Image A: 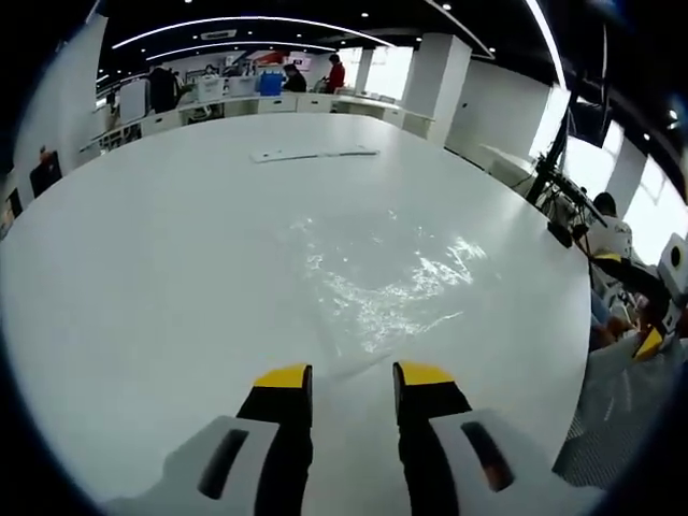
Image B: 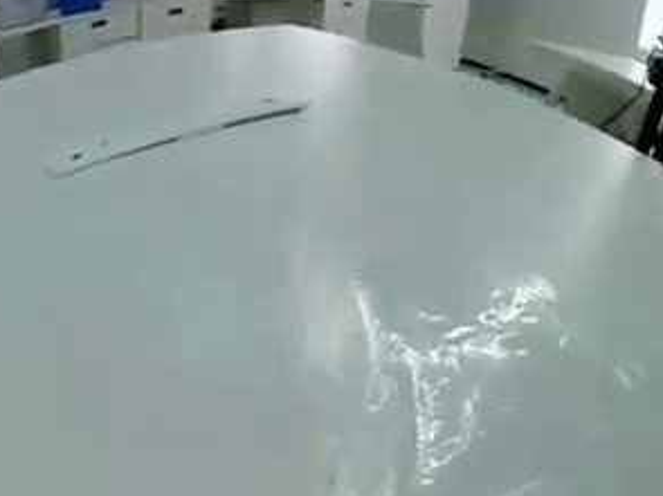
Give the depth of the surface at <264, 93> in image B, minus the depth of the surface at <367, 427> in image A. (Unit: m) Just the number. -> 0.485
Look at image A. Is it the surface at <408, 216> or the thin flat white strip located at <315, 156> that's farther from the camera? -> thin flat white strip located at <315, 156>
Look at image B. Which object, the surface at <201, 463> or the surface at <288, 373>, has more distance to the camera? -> surface at <288, 373>
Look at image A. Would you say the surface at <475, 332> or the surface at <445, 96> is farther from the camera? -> surface at <445, 96>
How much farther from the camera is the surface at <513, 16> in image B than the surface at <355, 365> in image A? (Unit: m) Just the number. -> 3.509
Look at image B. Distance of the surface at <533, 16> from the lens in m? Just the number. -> 3.518
